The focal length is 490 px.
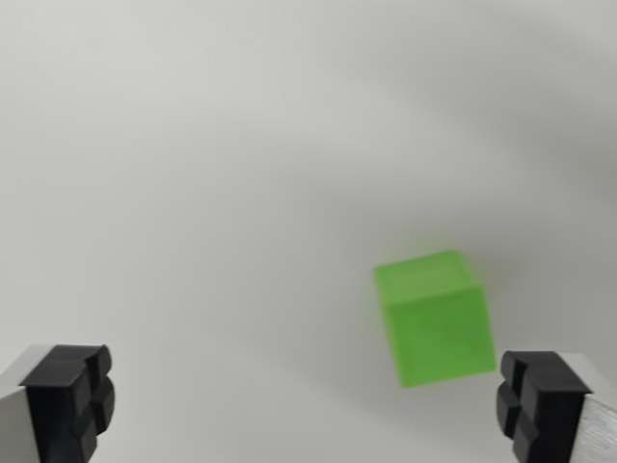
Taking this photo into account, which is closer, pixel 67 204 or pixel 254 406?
pixel 67 204

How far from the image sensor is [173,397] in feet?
1.09

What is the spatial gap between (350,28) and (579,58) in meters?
0.13

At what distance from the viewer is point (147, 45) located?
0.889ft

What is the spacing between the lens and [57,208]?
0.975ft

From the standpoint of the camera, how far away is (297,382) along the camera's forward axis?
1.076 ft

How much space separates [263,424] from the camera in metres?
0.34

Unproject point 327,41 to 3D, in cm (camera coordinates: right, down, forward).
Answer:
(0.6, -10.5, 26.9)

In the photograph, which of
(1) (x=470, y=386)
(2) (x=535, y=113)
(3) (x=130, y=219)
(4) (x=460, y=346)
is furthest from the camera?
(1) (x=470, y=386)

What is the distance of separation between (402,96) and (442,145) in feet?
0.12

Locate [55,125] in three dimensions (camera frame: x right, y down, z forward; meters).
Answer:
(-0.150, -0.062, 0.284)

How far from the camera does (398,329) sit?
0.26 metres

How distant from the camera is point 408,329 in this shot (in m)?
0.26

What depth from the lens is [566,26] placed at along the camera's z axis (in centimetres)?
26.5

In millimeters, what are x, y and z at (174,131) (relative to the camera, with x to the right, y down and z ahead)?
(-82, -59, 284)

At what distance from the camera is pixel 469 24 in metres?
0.27

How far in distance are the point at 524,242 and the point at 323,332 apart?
13.7 cm

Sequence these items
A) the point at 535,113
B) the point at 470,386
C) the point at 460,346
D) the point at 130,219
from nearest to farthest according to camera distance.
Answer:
the point at 460,346 → the point at 535,113 → the point at 130,219 → the point at 470,386

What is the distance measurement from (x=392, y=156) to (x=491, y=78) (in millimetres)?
68

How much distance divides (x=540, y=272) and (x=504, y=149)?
0.08 metres

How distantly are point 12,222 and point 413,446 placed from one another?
0.980ft

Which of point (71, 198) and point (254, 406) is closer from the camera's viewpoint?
point (71, 198)
